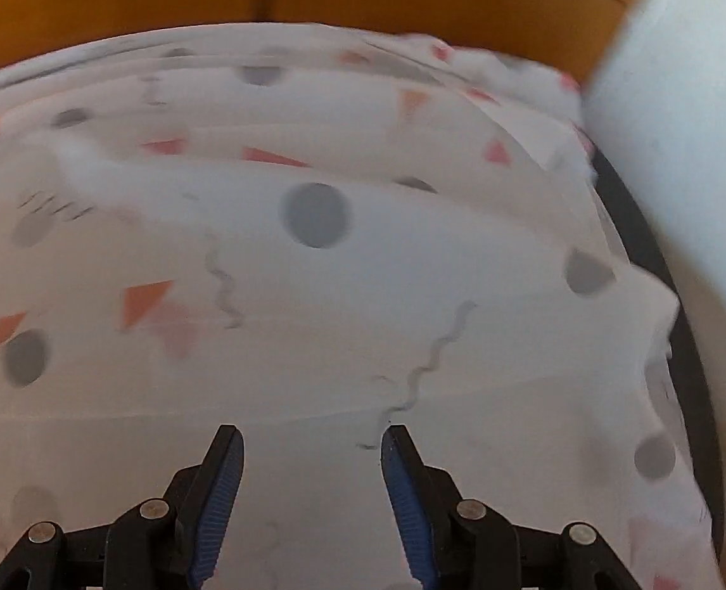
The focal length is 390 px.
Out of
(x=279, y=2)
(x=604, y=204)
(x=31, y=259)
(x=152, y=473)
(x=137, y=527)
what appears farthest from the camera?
(x=604, y=204)

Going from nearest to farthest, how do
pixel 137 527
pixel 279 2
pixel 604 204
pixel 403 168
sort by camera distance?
pixel 137 527, pixel 403 168, pixel 279 2, pixel 604 204

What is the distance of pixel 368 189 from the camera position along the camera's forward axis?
0.175 metres

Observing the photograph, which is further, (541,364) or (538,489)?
(541,364)

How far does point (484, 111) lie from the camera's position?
0.259 m

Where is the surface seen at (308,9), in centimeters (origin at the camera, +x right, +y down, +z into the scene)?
(-3.8, -26.2, 28.4)

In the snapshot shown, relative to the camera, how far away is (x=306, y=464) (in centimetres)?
14.8

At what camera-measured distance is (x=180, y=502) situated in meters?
0.071

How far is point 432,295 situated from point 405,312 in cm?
1.5

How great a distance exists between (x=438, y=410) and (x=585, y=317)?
9.1 centimetres

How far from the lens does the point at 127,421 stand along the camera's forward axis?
13.8cm

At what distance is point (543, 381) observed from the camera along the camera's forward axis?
19.1 cm

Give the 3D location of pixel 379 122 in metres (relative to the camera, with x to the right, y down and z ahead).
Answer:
(0.014, -0.117, 0.247)

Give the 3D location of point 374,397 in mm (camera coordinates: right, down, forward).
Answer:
(6, 45, 168)

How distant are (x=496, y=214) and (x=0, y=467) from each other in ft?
0.876

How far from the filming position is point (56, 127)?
18.8cm

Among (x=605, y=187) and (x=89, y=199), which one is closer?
(x=89, y=199)

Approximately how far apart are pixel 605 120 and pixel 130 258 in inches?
20.39

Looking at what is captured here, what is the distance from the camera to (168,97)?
0.206 m

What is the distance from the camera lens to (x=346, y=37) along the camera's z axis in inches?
11.52

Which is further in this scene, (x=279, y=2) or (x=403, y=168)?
(x=279, y=2)

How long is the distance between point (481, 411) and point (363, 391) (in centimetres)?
6.0

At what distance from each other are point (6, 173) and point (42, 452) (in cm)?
20.1
